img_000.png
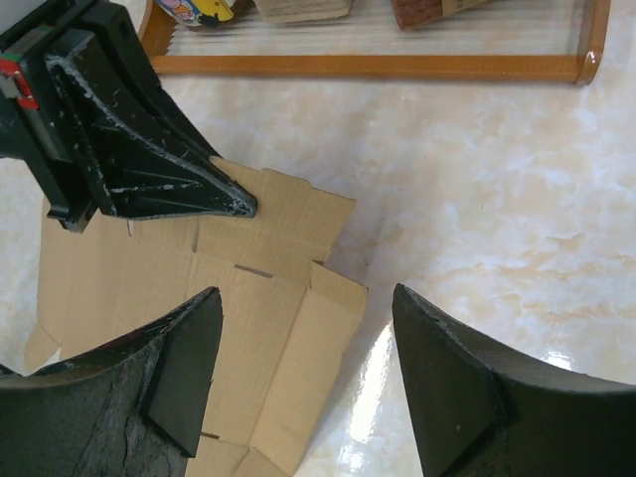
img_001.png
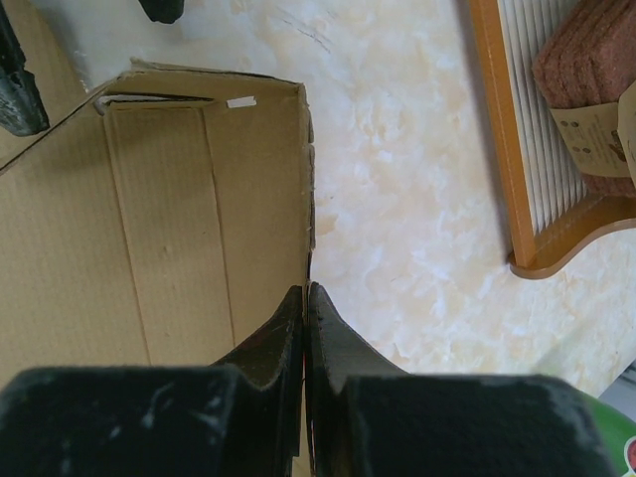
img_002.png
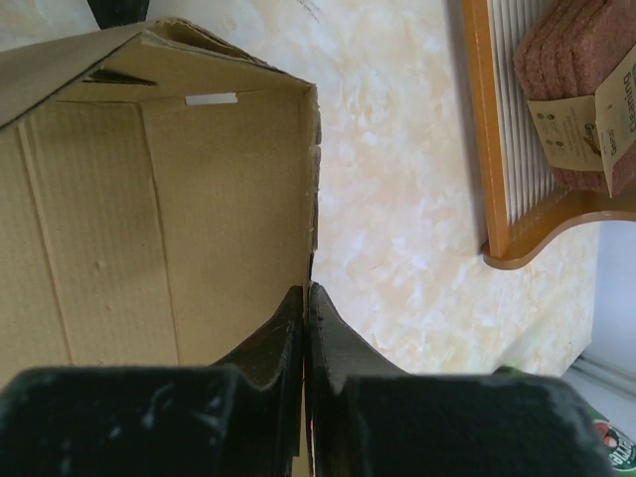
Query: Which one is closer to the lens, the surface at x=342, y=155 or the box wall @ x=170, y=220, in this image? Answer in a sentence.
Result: It looks like the box wall @ x=170, y=220 is nearer.
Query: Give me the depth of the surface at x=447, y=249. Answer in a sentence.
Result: It's about 338 millimetres away.
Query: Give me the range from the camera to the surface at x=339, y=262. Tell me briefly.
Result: Roughly 270 millimetres.
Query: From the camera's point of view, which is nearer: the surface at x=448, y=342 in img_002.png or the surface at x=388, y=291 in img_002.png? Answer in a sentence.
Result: The surface at x=388, y=291 in img_002.png is the nearer one.
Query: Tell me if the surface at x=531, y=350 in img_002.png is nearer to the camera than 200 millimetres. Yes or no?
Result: No.
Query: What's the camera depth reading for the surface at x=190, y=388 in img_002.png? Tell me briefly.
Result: Depth: 33 millimetres.
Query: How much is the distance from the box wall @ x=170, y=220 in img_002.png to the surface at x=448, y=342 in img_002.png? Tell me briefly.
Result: Somewhere around 286 millimetres.
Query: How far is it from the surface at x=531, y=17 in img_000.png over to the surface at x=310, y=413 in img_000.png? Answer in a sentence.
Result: That's roughly 408 millimetres.
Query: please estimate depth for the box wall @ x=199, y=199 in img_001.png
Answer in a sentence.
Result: I'd estimate 216 millimetres.
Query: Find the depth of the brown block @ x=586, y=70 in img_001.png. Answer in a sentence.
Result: It's 263 millimetres away.
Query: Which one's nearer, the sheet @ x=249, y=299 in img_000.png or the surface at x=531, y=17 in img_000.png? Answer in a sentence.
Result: The sheet @ x=249, y=299 in img_000.png is nearer.
